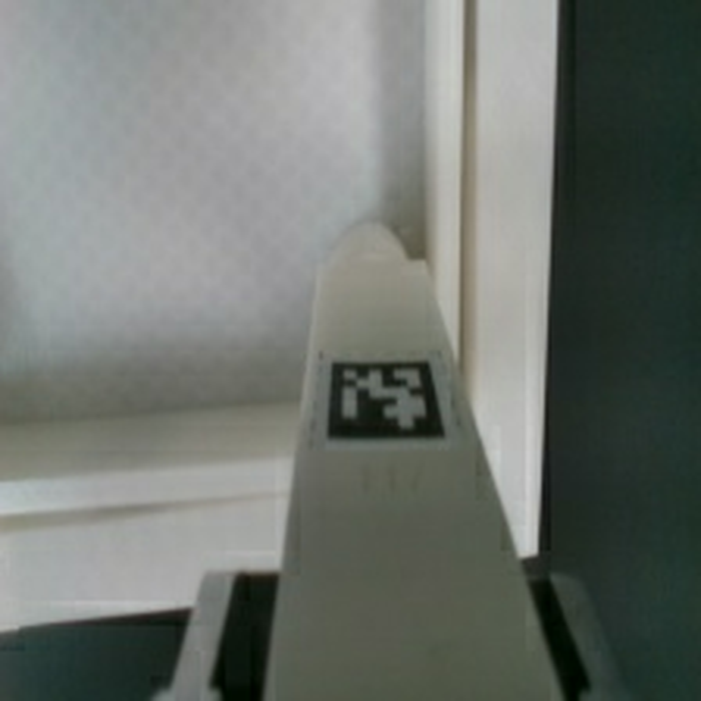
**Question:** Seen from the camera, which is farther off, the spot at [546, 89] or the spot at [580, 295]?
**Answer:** the spot at [580, 295]

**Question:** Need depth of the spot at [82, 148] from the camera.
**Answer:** 0.162 m

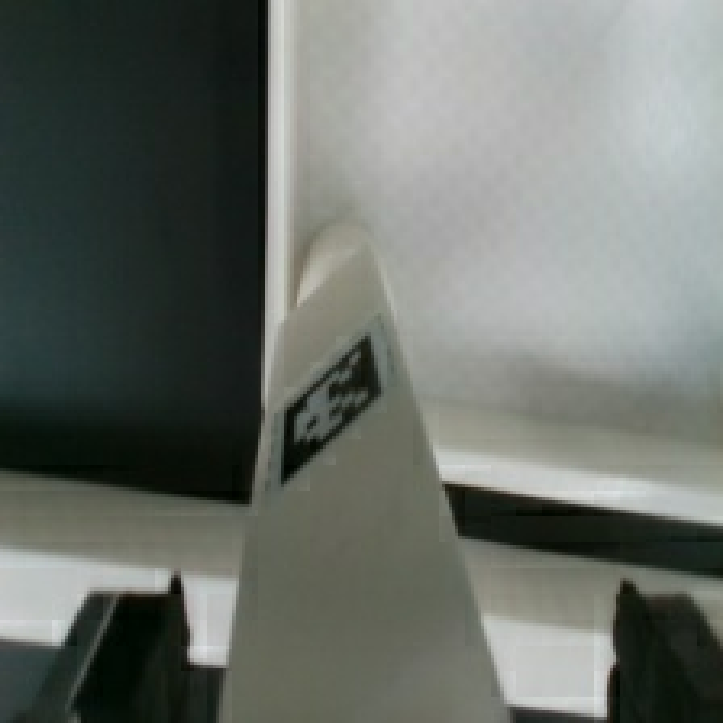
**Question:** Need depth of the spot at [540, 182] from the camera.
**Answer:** 0.182 m

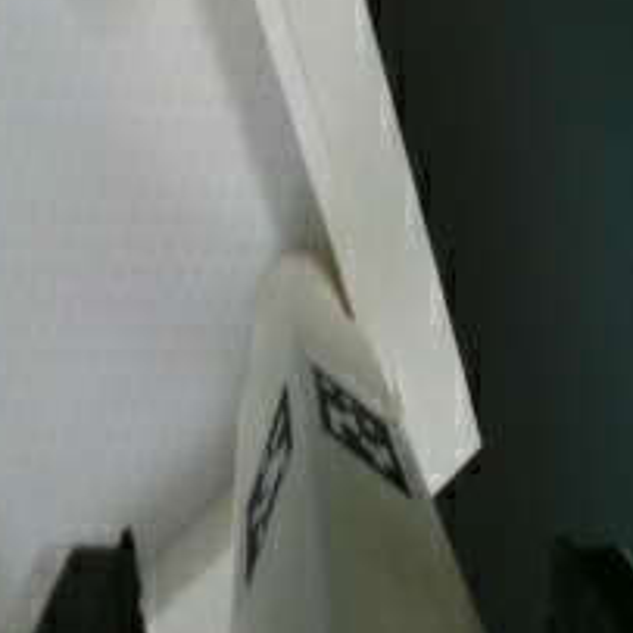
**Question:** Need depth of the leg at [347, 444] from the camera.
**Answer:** 0.094 m

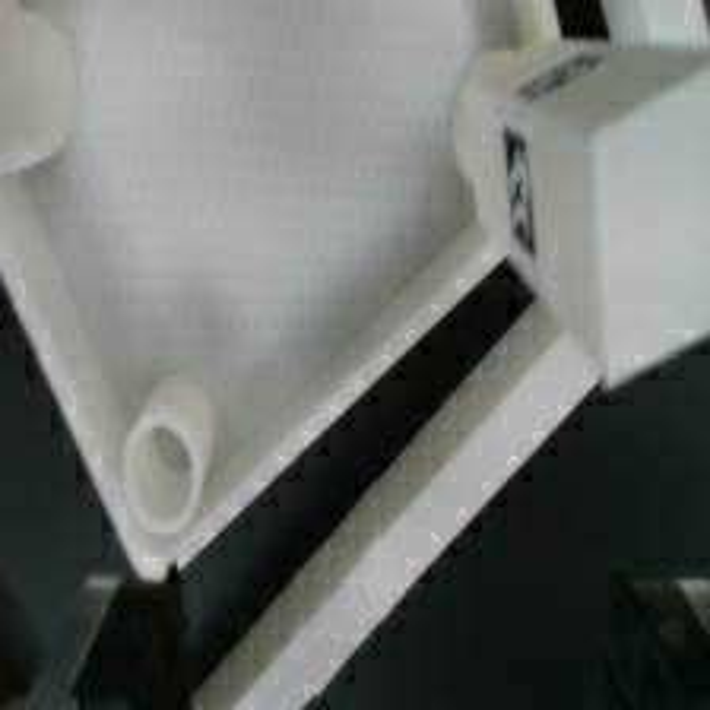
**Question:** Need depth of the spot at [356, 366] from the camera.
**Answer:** 0.221 m

